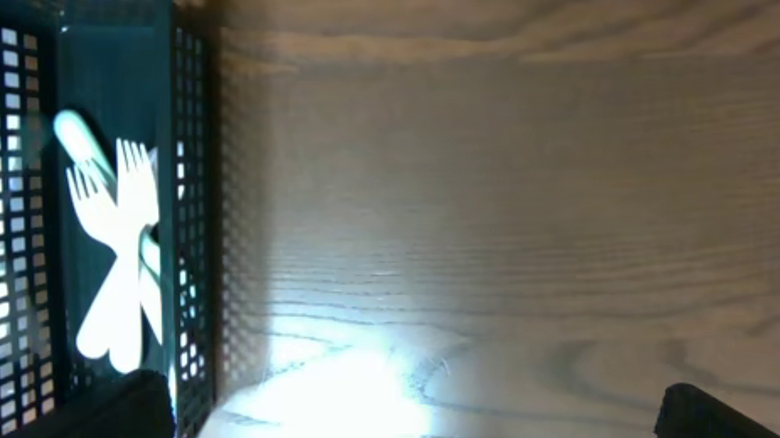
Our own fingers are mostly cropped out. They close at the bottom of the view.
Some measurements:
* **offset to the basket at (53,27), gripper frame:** Left 225 millimetres / up 40 millimetres / forward 285 millimetres
